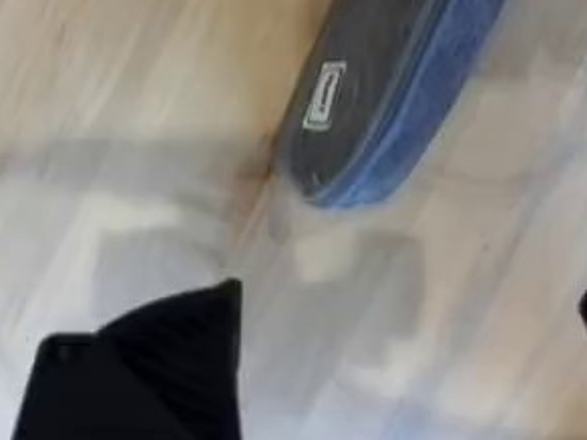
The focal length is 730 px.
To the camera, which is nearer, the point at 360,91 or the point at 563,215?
the point at 360,91

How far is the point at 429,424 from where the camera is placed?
460 millimetres

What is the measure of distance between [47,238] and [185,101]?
0.378 feet

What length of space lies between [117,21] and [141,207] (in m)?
0.109

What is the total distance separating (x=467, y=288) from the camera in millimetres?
462

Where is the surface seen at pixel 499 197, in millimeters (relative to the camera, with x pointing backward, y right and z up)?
(-465, 127, 13)

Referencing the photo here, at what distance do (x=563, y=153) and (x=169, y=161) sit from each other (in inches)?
9.59

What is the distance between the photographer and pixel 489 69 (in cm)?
46.3

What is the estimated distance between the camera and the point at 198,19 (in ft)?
1.431

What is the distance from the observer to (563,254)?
0.471 meters

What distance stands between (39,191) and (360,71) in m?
0.196

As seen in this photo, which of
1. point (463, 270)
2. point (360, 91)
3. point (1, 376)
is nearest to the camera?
point (360, 91)

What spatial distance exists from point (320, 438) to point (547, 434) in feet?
0.482

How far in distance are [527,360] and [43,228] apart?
1.018ft

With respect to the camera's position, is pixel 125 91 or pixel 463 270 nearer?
pixel 125 91

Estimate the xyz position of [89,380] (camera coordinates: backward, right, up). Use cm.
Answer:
(-15.4, -4.4, -3.5)

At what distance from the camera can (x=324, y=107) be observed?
1.324ft

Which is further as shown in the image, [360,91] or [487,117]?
[487,117]

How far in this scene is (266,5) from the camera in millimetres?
442

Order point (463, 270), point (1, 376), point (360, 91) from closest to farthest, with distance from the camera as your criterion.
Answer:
point (360, 91)
point (1, 376)
point (463, 270)

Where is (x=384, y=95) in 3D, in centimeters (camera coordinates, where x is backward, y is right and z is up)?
(-36.1, 4.4, 6.0)

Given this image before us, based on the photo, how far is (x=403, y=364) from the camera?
457mm

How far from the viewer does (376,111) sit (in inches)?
14.30
